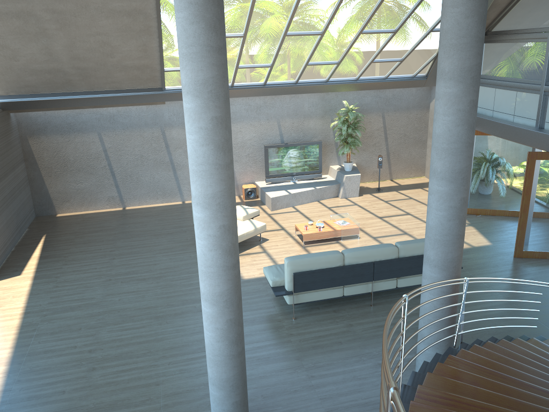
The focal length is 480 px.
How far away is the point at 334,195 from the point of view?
12554 millimetres

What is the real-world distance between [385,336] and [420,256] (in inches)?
213

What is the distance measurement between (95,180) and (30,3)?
5.47 m

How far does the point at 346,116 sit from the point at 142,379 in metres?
8.66

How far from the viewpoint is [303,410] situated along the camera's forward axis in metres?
5.24

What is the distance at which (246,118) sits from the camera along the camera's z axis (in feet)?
40.7

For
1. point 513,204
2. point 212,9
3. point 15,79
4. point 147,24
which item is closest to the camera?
point 212,9

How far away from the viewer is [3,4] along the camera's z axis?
7.04 metres

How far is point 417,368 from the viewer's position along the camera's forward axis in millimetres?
5356

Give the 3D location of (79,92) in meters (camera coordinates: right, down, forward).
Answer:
(-4.17, -2.42, 10.16)

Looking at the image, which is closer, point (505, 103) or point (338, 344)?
point (338, 344)

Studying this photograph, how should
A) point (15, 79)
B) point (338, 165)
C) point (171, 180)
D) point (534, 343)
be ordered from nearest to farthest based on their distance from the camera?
point (534, 343) → point (15, 79) → point (171, 180) → point (338, 165)

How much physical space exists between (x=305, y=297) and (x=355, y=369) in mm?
1440

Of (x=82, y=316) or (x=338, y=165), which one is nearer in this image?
(x=82, y=316)

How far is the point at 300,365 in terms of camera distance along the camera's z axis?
5980mm

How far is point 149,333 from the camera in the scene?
677 centimetres

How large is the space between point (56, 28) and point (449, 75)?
6.52 m

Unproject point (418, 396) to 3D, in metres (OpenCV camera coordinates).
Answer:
(1.04, 1.36, 3.41)

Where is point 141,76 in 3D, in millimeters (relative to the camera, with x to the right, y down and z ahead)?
(-2782, -2692, 9928)

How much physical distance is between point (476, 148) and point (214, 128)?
838 cm

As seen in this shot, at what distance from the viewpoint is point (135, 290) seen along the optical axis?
801 cm

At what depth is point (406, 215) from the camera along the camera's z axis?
11.1 m

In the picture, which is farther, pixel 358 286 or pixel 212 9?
pixel 358 286
